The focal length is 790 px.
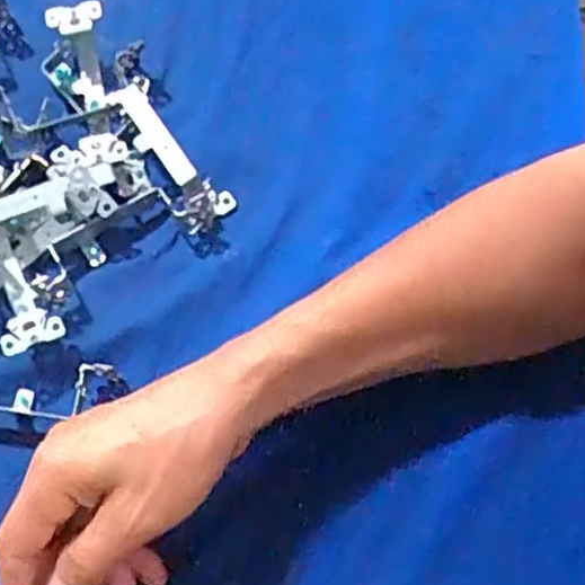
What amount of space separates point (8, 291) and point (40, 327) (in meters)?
0.046

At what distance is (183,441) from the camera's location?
0.354 m

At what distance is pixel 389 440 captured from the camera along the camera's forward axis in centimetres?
42.2

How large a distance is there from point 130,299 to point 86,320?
27mm

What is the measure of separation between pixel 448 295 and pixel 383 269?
0.106ft

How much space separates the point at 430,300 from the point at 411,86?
219 millimetres

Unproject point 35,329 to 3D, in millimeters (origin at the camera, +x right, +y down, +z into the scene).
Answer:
(-137, 20, 417)

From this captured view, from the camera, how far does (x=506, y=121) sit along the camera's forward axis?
57.6cm

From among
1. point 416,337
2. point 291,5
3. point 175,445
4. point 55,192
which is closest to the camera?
point 175,445

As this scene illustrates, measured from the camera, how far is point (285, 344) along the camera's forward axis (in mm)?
372

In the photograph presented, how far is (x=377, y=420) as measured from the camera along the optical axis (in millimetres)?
422

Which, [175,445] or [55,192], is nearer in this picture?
[175,445]

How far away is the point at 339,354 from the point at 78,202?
0.171m

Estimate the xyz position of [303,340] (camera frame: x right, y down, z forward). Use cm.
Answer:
(0.5, 2.2, 37.0)

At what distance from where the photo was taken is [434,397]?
427 mm

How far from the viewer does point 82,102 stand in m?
0.484

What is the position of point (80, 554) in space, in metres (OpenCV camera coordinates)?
(-0.095, 0.116, 0.352)

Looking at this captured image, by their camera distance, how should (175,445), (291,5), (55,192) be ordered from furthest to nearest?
1. (291,5)
2. (55,192)
3. (175,445)

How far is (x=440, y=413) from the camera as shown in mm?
428

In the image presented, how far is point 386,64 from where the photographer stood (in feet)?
1.760

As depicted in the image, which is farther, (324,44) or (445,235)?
(324,44)

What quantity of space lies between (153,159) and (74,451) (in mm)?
183
